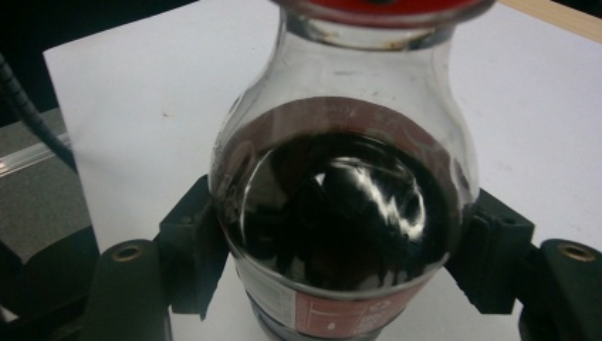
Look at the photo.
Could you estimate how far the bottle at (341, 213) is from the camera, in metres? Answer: about 0.067 m
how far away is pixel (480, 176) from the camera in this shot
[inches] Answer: about 9.3 in
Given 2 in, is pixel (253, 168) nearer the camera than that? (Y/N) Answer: N
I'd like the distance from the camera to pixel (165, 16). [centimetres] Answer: about 42.3 cm
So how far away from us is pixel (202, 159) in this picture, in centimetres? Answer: about 26.1 cm
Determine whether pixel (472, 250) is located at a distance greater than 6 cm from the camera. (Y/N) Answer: Y
